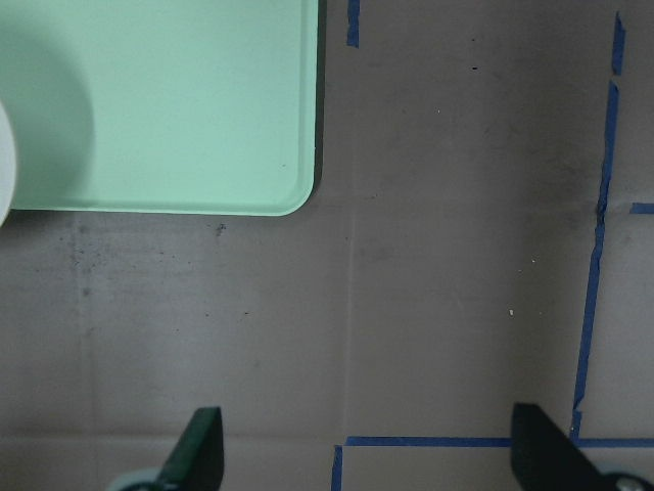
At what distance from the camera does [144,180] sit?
42.3 centimetres

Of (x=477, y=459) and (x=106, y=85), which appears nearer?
(x=106, y=85)

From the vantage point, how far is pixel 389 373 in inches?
18.28

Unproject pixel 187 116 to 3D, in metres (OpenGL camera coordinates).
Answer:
(-0.123, 0.115, -0.415)

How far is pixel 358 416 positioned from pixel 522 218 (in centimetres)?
24.9

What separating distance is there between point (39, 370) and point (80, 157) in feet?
0.68

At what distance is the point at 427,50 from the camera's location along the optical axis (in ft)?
1.36

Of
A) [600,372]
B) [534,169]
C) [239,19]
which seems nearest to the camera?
[239,19]

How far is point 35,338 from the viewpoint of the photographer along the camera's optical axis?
1.462 feet

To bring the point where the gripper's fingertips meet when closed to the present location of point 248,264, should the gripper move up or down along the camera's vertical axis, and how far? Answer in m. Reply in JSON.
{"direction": "up", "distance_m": 0.042}

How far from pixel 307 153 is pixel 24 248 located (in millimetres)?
272

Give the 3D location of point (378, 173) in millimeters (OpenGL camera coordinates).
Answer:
(46, 67, -431)

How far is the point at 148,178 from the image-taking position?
0.42 metres

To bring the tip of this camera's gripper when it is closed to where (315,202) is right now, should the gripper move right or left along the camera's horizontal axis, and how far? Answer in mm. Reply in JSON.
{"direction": "left", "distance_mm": 24}

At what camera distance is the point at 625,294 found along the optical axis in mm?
457

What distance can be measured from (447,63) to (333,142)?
0.12 metres

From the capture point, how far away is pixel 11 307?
0.44m

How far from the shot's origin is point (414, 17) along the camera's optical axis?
41.0 cm

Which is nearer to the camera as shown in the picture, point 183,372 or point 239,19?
point 239,19

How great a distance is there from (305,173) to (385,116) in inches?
3.47

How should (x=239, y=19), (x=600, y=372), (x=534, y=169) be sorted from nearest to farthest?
(x=239, y=19), (x=534, y=169), (x=600, y=372)

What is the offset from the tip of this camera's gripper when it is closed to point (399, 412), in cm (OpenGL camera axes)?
(5.8, -10.7, -31.1)

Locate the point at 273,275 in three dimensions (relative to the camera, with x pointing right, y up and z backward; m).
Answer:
(-0.052, -0.027, -0.444)

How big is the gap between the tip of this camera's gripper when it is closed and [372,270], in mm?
289

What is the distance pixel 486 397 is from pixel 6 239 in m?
0.48

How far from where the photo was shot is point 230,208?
1.413ft
